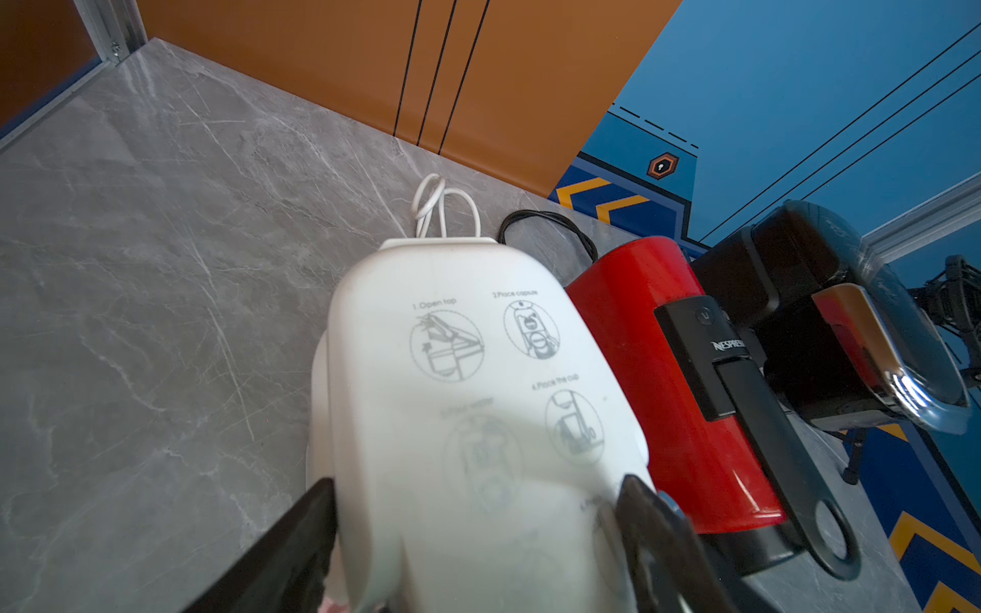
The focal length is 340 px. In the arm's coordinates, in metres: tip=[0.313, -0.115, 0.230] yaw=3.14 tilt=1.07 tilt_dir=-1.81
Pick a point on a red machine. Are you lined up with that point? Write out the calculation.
Red machine: at (636, 338)
Where the gripper would land if lowered vertically: (480, 495)
Error right in the picture ≈ 0.143 m
Error up in the picture ≈ 0.097 m
Picture right, in the arm's axes = (cos(yaw), sin(yaw)) = (cos(3.14), sin(3.14)) = (-1.000, 0.002)
Picture up, in the arm's axes = (-sin(yaw), cos(yaw)) = (-0.002, -1.000)
Move = error right × picture right + error up × picture up = 0.143 × (-1.000, 0.002) + 0.097 × (-0.002, -1.000) = (-0.143, -0.097) m
Goal = tip + move = (0.313, -0.115) + (-0.143, -0.097) = (0.170, -0.212) m
Distance to move = √((-0.143)² + (-0.097)²) = 0.173 m
Lined up (within 0.02 m)? 0.173 ≥ 0.02, so no
